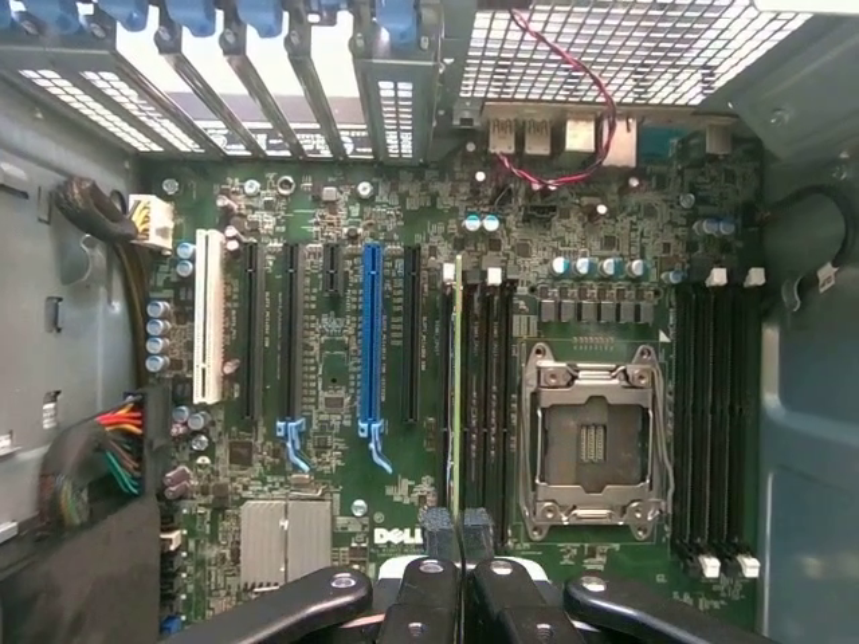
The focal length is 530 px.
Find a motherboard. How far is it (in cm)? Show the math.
Pixel: (385, 345)
Edges: (160, 379), (753, 379)
Span in pixels = 753 - 160 = 593 px
True span: about 31.0 cm
Distance from the camera = focal length * true span / span in pixels = 530 * 31.0 / 593 = 27.7 cm
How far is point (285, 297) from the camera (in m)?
0.268
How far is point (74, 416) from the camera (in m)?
0.224
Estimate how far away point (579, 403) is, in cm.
27.0
